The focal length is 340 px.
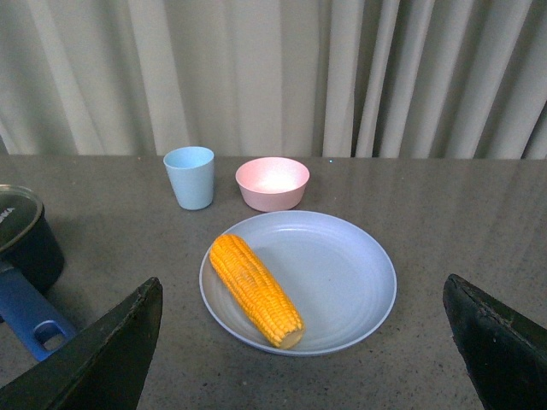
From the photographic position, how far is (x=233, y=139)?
71.5 centimetres

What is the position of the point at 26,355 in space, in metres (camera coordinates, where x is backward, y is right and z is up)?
(-0.338, -0.248, -0.148)

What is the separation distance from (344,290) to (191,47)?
49.9 cm

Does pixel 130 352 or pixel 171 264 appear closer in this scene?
pixel 130 352

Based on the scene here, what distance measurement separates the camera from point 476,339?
0.279 feet

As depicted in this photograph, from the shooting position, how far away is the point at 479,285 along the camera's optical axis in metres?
0.414

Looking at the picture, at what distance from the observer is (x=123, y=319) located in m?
0.079

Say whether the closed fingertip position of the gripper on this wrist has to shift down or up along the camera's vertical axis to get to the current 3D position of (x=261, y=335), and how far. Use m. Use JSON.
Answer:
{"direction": "down", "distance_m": 0.106}

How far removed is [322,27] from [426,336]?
51.7 cm

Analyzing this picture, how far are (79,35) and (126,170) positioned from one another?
24.6cm

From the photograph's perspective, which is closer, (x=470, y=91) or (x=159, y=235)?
(x=159, y=235)

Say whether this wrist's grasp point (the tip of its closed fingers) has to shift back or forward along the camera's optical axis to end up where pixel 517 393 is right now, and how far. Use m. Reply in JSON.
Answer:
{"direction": "back", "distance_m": 0.027}

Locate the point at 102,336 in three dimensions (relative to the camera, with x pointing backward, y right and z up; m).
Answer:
(-0.073, -0.037, -0.028)

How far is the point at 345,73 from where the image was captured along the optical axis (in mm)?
601

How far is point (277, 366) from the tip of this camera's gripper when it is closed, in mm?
261

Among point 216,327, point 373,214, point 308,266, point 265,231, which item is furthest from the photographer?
point 373,214

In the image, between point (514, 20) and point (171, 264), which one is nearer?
point (171, 264)

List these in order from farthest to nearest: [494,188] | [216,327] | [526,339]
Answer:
[494,188] → [216,327] → [526,339]

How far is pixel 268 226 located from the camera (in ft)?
1.584

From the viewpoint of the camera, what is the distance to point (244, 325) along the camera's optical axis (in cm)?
35.4

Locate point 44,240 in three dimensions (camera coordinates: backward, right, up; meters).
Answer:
(-0.403, -0.274, -0.038)

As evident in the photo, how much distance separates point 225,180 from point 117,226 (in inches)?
8.05

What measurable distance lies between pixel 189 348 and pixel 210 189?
0.268m

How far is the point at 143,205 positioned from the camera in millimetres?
564

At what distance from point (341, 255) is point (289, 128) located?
32.6cm

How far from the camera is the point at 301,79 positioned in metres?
0.635

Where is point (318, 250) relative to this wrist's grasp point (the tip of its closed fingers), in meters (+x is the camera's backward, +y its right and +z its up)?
(-0.359, 0.052, -0.034)
